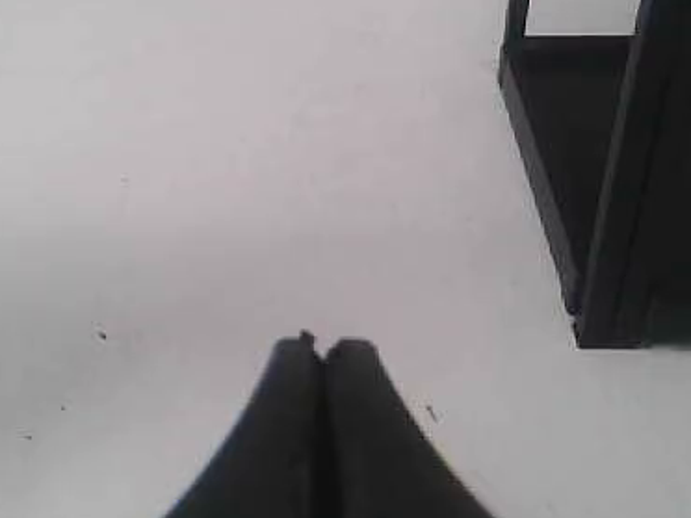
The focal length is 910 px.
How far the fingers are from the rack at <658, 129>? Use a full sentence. The gap from the gripper tips to the rack at <658, 129> is around 21.7 cm.
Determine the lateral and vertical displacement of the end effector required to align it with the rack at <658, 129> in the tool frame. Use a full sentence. The sideways and vertical offset from the gripper's axis to the rack at <658, 129> is 11.2 cm to the right and 2.4 cm down.
